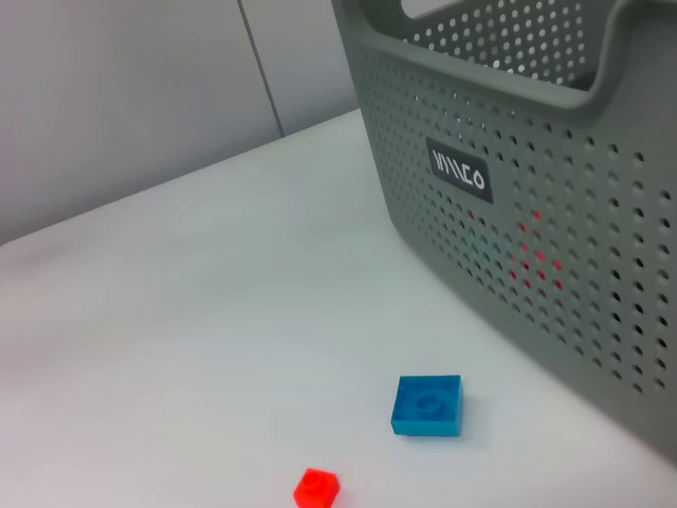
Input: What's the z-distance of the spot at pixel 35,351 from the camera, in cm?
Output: 46.2 centimeters
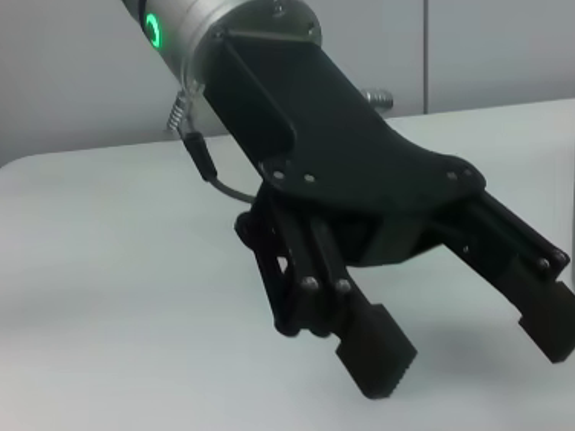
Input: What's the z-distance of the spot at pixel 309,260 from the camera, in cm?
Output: 29.5 centimeters
